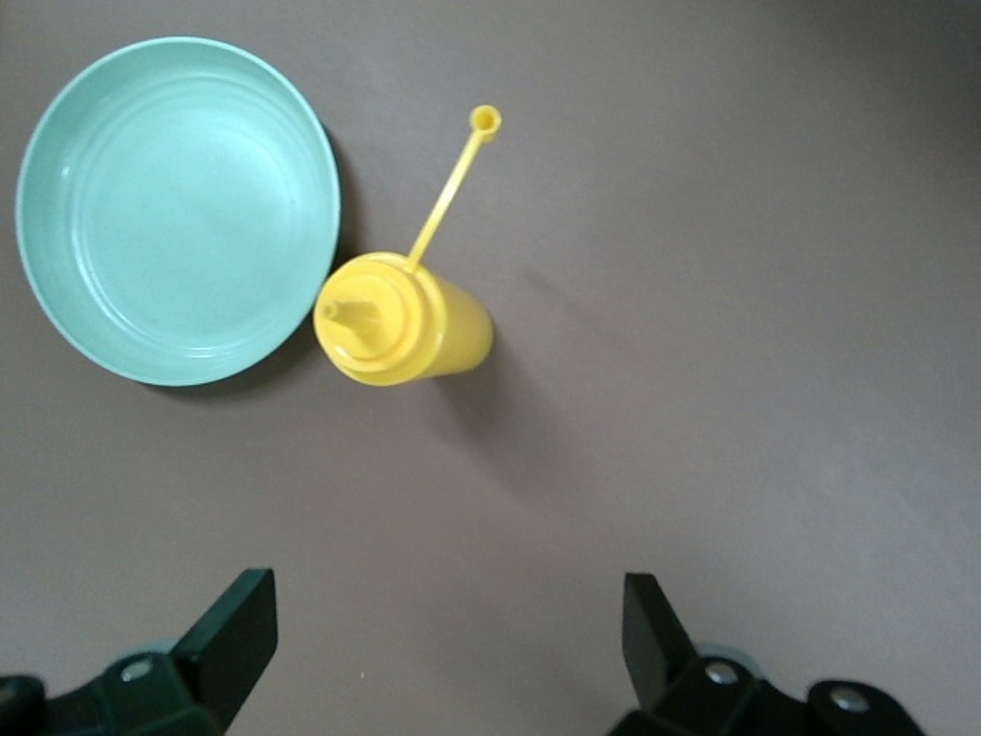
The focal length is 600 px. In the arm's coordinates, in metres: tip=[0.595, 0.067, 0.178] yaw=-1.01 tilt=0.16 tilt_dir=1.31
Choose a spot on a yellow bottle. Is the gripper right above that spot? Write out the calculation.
Yellow bottle: pixel (402, 319)
Going straight down, the gripper lands at: (508, 474)
Gap right in the picture ~ -0.020 m
Gap up in the picture ~ 0.077 m
Picture right, in the arm's axes = (cos(yaw), sin(yaw)) = (cos(-1.01), sin(-1.01)) = (0.532, -0.847)
Picture up, in the arm's axes = (-sin(yaw), cos(yaw)) = (0.847, 0.532)
Move = gap right * picture right + gap up * picture up = -0.020 * (0.532, -0.847) + 0.077 * (0.847, 0.532) = (0.055, 0.058) m
Goal = tip + move = (0.595, 0.067) + (0.055, 0.058) = (0.650, 0.125) m
Length of the move = sqrt(0.055**2 + 0.058**2) = 0.080 m
Lined up (within 0.02 m)? 0.080 >= 0.02, so no
